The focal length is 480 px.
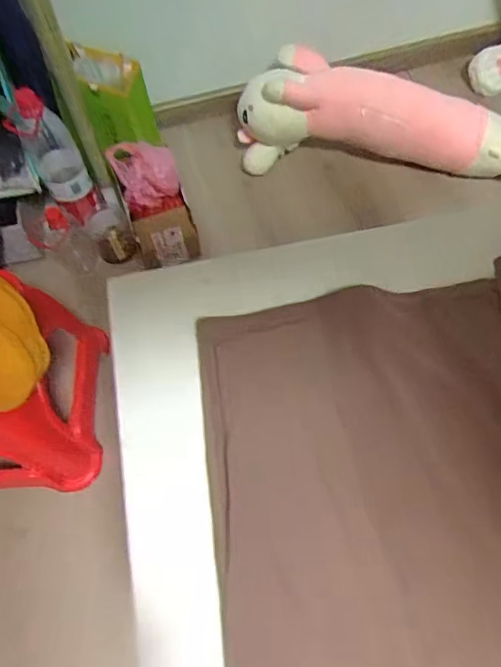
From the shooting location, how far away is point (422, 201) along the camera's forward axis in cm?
125.5

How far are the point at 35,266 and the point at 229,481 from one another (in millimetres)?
782

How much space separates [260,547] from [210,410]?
118 millimetres

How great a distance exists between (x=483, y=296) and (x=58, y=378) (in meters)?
0.606

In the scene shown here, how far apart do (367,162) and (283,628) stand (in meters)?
1.036

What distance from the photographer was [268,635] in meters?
0.330

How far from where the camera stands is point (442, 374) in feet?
1.382

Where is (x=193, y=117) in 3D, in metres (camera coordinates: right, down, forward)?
(-0.136, -0.512, 1.182)

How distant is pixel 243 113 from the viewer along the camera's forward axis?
103.9 centimetres

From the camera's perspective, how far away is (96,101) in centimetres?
91.7

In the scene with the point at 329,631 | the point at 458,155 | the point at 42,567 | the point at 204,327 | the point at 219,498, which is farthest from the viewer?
the point at 458,155

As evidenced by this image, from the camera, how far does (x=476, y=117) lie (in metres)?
1.062

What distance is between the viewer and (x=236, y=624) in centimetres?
33.6

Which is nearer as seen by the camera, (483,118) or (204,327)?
(204,327)

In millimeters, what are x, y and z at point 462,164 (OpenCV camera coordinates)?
(485, -385, 1124)

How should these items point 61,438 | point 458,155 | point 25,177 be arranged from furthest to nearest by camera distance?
point 458,155 → point 25,177 → point 61,438

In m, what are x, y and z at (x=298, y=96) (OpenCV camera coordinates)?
(0.097, -0.476, 1.002)

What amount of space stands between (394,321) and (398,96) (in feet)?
2.451

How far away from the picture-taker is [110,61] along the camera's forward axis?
911 millimetres

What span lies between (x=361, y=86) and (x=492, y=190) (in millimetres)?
478

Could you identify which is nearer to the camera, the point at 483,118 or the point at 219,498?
the point at 219,498

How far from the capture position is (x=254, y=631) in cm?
33.2
